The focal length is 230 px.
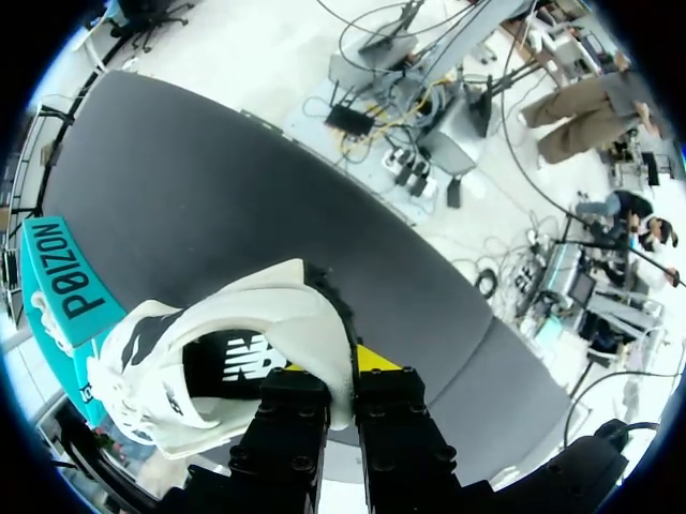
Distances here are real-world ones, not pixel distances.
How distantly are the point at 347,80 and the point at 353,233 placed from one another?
2.824ft

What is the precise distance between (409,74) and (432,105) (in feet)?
0.569

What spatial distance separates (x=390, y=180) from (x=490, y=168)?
756 millimetres

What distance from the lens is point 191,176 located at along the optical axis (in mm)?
256

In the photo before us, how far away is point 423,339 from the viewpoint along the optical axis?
0.335 metres

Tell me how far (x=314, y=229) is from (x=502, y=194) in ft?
4.579

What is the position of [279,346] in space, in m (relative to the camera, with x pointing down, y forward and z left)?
(0.035, 0.087, 0.027)

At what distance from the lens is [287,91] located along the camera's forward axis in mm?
882

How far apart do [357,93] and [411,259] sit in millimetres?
896

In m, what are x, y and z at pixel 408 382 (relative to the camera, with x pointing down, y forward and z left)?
(0.048, 0.080, -0.026)

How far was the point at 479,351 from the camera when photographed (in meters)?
0.359

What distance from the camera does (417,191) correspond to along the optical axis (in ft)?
3.007

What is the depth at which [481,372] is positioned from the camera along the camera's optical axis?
370 mm

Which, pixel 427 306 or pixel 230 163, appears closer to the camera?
pixel 230 163

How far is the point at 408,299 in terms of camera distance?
32.1 cm

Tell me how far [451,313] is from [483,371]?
190 millimetres

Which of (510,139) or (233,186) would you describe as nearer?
(233,186)

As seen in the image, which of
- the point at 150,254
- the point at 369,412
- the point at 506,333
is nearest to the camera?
the point at 369,412

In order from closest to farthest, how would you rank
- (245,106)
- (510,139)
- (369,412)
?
(369,412) < (245,106) < (510,139)

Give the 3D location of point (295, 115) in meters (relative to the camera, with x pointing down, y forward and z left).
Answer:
(-0.671, 0.854, 0.221)

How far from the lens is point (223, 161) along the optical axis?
26.1 centimetres

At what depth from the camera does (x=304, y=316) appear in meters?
0.095

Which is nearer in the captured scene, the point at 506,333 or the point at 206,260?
the point at 206,260
